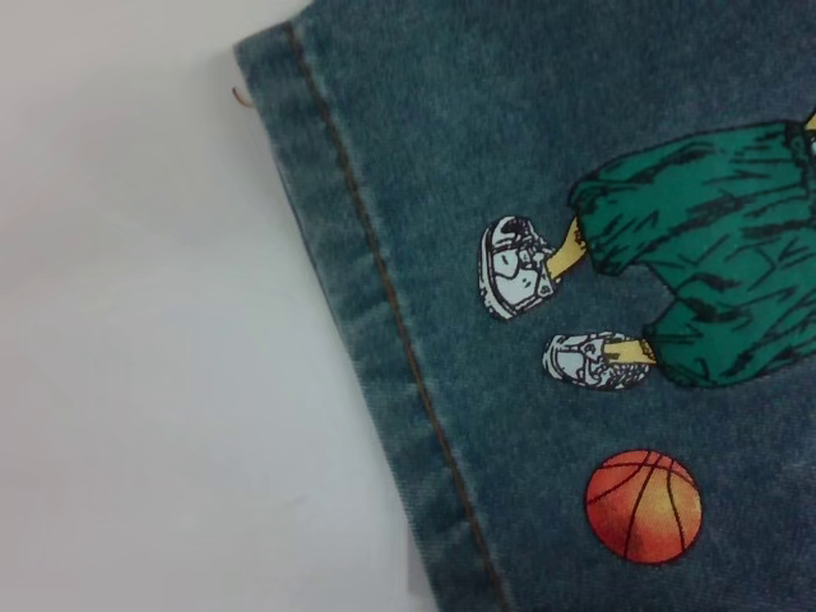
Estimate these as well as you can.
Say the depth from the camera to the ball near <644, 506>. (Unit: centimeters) 19.2 cm or so.
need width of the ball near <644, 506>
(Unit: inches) roughly 1.1 in
